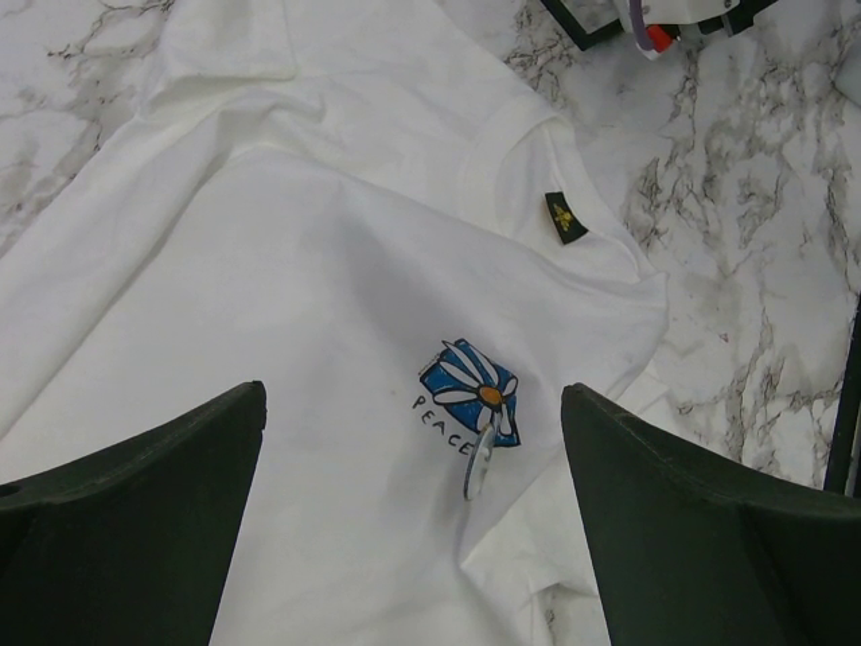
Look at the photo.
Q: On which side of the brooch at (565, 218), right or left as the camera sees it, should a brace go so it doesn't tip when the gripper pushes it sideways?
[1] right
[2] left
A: 1
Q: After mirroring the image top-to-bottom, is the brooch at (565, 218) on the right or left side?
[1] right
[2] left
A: 1
